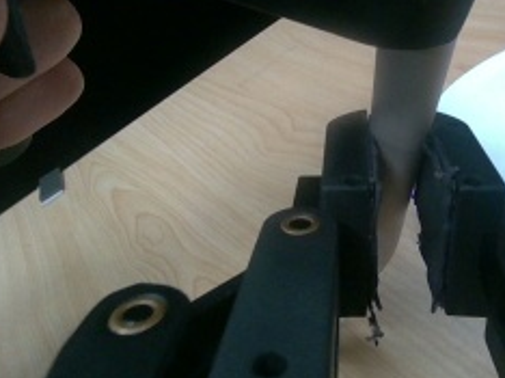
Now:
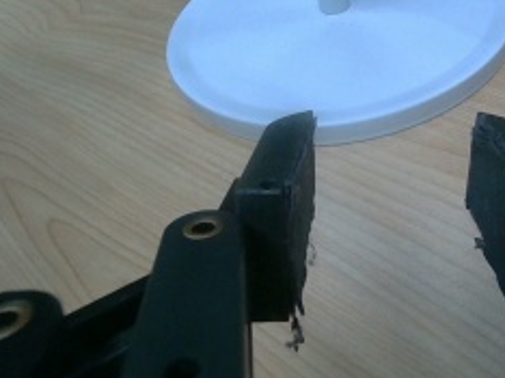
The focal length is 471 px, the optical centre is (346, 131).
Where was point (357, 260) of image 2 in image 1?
out of view
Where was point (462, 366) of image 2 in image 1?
out of view
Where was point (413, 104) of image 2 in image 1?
out of view
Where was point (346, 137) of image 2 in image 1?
out of view
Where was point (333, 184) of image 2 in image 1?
out of view
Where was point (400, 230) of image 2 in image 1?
out of view
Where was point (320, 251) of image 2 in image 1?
out of view
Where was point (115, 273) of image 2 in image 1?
out of view
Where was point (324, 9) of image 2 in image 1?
out of view
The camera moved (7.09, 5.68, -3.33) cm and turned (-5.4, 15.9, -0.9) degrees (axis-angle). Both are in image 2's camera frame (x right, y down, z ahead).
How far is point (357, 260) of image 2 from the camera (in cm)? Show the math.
Same point in image 1: out of view, so can't triangulate
Estimated depth ≈ 17.7 cm
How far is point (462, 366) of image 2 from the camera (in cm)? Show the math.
Same point in image 1: out of view, so can't triangulate
Estimated depth ≈ 14.6 cm
